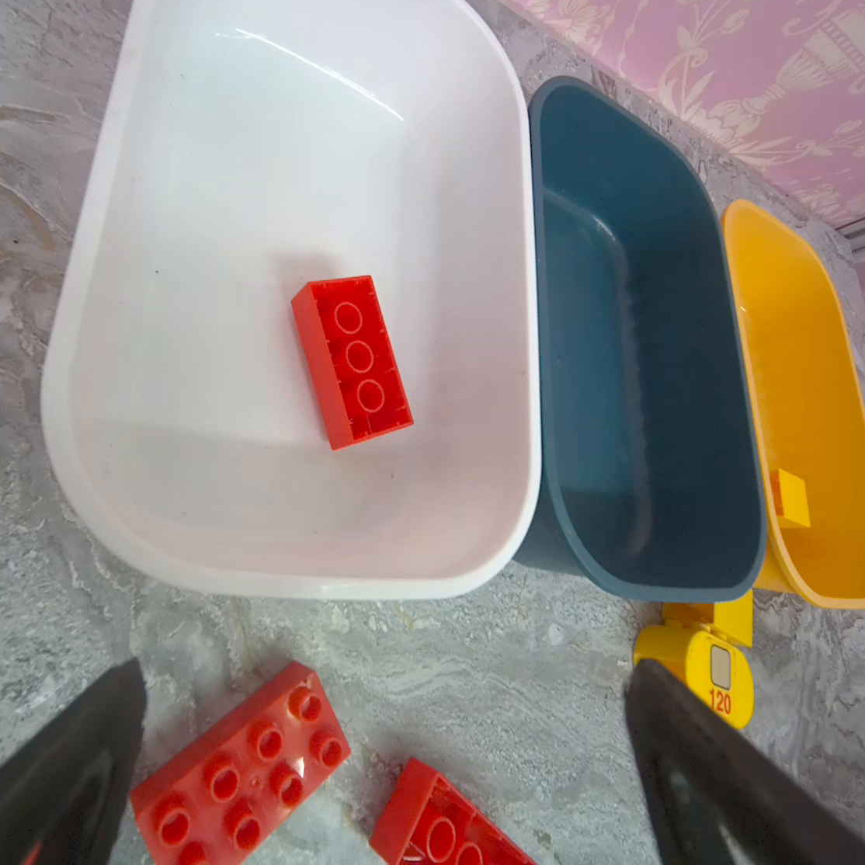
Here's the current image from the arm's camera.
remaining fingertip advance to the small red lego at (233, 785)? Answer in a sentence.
Measured along the approach axis, the fingertips are short of the small red lego at (233, 785) by 0.034 metres.

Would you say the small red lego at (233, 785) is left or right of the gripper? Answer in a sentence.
To bring the tool in line with the small red lego at (233, 785), nudge it left.

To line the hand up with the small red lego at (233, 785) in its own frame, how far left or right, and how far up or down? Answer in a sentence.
The sideways and vertical offset from the gripper's axis to the small red lego at (233, 785) is 0.046 metres left and 0.089 metres down.

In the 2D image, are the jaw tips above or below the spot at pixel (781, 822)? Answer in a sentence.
In the 2D image, the jaw tips are above the spot at pixel (781, 822).

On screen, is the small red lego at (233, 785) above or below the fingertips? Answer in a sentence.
The small red lego at (233, 785) appears below the fingertips in the picture.

